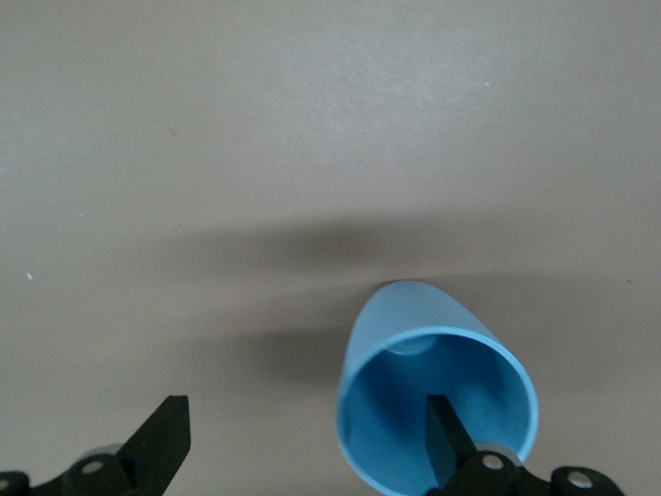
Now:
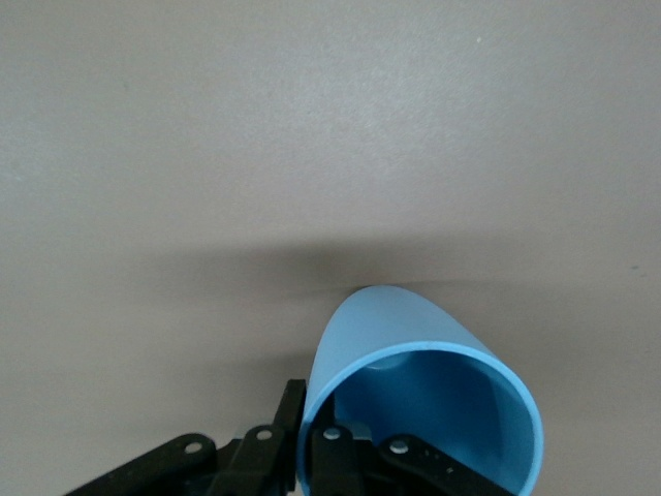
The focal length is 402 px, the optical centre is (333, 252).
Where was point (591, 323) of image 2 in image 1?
[589, 330]
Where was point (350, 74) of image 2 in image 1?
[374, 118]
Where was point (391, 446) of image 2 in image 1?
on the gripper
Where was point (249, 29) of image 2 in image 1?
[283, 80]
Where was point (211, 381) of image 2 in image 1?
[253, 385]
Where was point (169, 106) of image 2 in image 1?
[213, 149]
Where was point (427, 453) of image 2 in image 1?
on the gripper
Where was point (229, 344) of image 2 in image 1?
[269, 353]
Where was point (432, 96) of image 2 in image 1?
[447, 136]
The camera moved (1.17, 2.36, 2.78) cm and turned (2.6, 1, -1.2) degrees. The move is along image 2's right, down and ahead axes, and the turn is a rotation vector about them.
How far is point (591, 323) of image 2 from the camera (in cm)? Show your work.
Match in image 1: (589, 330)
Lens distortion: small
Corrected for the turn = (589, 330) rotated by (-2.6, -1, 1.2) degrees = (580, 353)
Disparity in y = 353 − 323 = 30 px
Pixels from centre = 353 − 252 = 101 px
Depth = (focal length × move down − pixels from centre × move ahead) / disparity = (402 × 2.36 − 101 × 2.78) / 30 = (948.72 − 280.78) / 30 = 667.94 / 30 = 22.3 cm
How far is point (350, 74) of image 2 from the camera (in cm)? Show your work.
Match in image 1: (374, 118)
Lens distortion: small
Corrected for the turn = (374, 118) rotated by (-2.6, -1, 1.2) degrees = (369, 139)
Disparity in y = 139 − 74 = 65 px
Pixels from centre = 139 − 252 = -113 px
Depth = (focal length × move down − pixels from centre × move ahead) / disparity = (402 × 2.36 − (-113) × 2.78) / 65 = (948.72 − (-314.14)) / 65 = 1262.86 / 65 = 19.4 cm
